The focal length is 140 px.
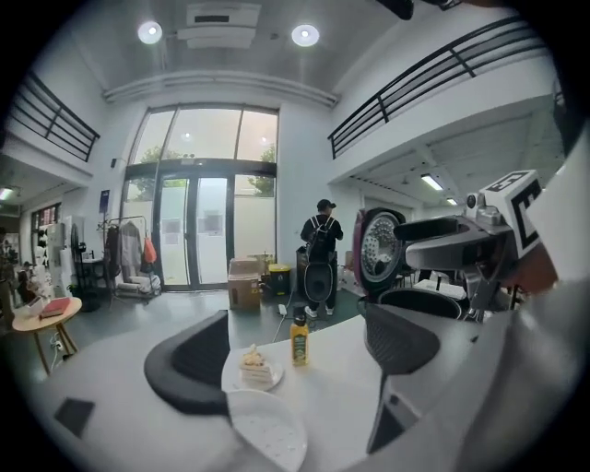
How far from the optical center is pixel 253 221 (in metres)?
2.834

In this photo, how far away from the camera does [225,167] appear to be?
2.535 metres

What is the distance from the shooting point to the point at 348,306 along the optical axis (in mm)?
1998

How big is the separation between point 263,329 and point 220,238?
1.938m

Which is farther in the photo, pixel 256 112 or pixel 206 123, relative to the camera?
pixel 256 112

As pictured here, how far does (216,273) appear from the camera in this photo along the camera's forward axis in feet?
8.476

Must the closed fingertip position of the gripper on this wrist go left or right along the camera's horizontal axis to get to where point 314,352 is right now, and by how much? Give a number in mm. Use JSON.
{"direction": "right", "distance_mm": 47}

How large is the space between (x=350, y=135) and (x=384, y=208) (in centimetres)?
313.4

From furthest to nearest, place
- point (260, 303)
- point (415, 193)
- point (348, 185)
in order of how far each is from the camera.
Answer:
1. point (415, 193)
2. point (348, 185)
3. point (260, 303)

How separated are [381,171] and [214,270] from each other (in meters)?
4.234

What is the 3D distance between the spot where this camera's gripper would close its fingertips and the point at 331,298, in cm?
189.3

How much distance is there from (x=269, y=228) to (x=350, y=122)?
2983 millimetres

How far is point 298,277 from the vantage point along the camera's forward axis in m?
2.560

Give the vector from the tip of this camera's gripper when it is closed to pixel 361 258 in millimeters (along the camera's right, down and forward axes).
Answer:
(171, -1, 261)

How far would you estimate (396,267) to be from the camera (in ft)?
1.479

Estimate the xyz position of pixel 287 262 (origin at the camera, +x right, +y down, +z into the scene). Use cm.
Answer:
(-22.4, 46.4, 284.5)

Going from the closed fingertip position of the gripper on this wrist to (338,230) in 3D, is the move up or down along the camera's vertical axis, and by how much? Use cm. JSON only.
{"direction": "up", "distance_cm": 17.8}

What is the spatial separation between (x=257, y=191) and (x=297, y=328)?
2956mm

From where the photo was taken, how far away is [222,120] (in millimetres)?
2428

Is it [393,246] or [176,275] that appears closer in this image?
[393,246]

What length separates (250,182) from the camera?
2789mm

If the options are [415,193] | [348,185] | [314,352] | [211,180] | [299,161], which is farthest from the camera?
[415,193]

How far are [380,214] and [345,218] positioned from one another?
3122 millimetres

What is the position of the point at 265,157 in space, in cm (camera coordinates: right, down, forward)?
(-74.3, -186.5, 283.1)

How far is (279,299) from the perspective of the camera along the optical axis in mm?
2302

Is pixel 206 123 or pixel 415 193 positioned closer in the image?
pixel 206 123

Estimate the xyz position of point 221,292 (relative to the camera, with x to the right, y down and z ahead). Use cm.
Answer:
(-151.8, 105.3, 248.0)
